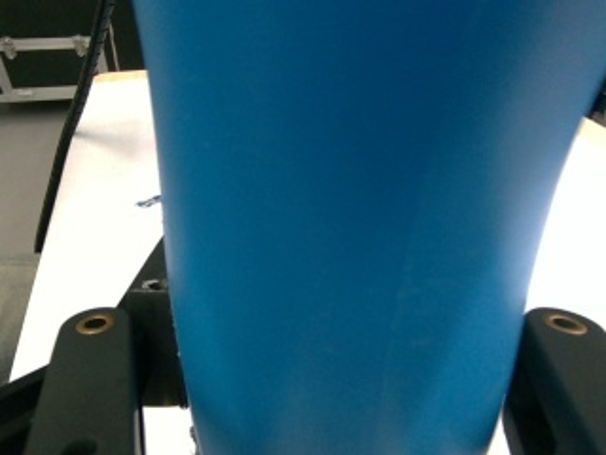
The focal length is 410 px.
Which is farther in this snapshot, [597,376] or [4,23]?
[4,23]

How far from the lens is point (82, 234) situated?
0.910ft

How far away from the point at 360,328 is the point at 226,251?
0.020 m

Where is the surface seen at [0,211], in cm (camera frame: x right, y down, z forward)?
(-101.2, -5.4, 128.3)

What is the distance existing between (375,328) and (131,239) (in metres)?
0.258

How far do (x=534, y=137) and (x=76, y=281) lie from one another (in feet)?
0.860

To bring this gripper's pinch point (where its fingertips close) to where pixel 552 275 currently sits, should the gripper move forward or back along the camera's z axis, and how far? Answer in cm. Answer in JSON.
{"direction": "forward", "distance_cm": 17.1}

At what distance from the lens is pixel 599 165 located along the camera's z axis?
1.319 feet

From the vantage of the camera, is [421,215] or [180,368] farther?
[180,368]

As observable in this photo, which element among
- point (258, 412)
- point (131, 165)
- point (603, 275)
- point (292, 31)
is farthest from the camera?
point (131, 165)

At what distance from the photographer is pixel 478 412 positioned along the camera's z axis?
0.067 m

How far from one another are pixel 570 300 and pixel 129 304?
27.6 centimetres

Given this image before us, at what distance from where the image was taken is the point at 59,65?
63.97 inches

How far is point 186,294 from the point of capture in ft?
0.198

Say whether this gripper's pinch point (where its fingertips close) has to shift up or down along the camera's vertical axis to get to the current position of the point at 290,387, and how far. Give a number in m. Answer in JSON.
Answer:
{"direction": "down", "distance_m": 0.016}

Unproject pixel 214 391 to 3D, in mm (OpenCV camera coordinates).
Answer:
(-14, 26, 65)

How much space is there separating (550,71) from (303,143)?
25 mm

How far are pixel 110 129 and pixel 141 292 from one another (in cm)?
37.2

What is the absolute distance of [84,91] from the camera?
1.259ft

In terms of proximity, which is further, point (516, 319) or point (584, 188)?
point (584, 188)

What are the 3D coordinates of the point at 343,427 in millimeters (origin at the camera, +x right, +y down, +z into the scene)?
(6, 29, 61)

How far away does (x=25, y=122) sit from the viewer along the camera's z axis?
5.697 ft

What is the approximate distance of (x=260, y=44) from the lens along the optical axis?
3.9 centimetres

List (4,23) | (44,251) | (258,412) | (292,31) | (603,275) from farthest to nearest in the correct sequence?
(4,23), (603,275), (44,251), (258,412), (292,31)

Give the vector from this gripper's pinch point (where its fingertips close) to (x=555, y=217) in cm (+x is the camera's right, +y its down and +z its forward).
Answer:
(19.5, -1.4, 22.2)

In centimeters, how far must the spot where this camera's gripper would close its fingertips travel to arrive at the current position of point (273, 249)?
6.3

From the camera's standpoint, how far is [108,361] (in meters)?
0.064
